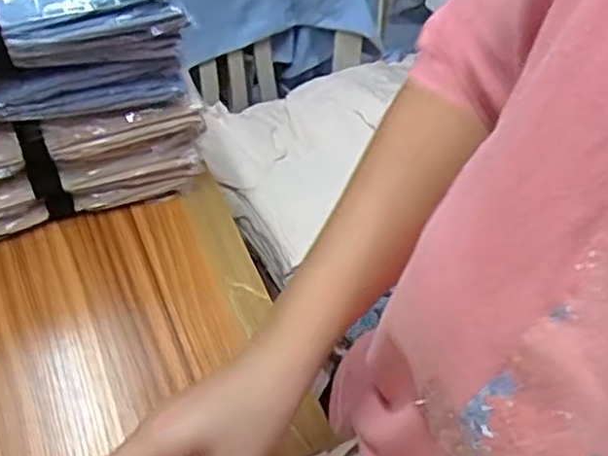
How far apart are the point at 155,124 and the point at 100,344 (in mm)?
170

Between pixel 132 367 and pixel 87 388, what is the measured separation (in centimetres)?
3.5

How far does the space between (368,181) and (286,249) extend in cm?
41.2

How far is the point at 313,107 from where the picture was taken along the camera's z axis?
3.338 feet

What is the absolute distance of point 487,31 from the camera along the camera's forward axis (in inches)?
14.26

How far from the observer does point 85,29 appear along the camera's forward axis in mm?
440

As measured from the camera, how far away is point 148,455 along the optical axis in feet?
1.144

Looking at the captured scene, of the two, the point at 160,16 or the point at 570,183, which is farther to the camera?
the point at 160,16

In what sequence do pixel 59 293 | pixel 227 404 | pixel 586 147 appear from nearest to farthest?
pixel 586 147 → pixel 227 404 → pixel 59 293

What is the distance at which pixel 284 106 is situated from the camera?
3.385ft

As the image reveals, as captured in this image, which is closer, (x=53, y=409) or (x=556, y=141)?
(x=556, y=141)

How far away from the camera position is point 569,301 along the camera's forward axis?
0.210 m

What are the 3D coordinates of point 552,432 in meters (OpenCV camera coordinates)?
(0.073, 0.061, 0.213)

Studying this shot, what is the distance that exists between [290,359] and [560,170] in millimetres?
195

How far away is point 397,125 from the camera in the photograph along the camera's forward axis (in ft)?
1.352

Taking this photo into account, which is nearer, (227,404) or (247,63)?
(227,404)

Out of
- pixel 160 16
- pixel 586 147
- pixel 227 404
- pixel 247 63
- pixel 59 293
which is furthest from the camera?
pixel 247 63

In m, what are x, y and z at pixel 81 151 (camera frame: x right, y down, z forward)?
(-0.170, -0.058, 0.519)

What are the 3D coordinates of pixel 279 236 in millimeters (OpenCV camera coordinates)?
(-30, 11, 817)

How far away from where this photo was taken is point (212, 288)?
0.536 meters

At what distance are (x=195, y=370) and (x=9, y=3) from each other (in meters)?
0.273

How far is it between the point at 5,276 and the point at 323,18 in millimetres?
779

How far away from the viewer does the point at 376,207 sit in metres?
0.388
